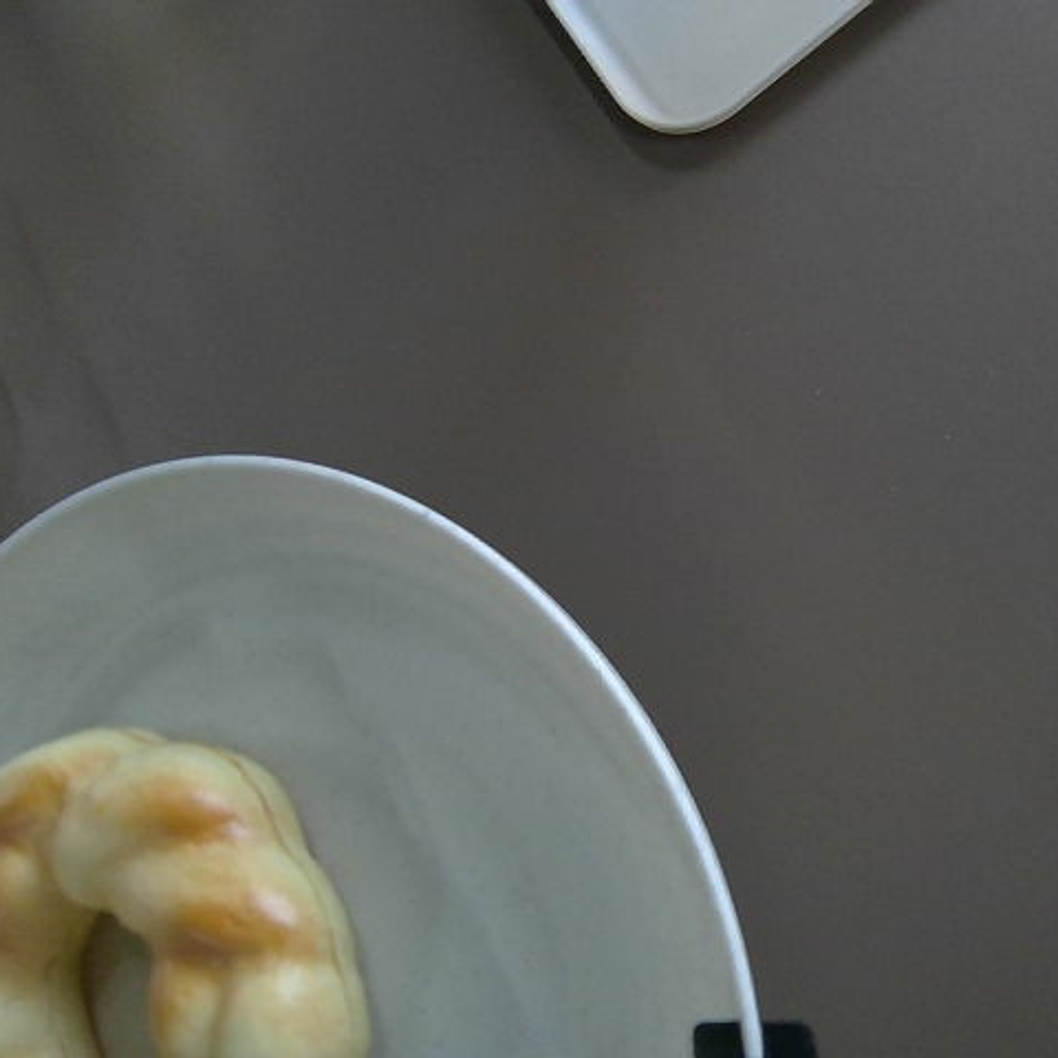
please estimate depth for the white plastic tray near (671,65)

Approximately 40.6 centimetres.

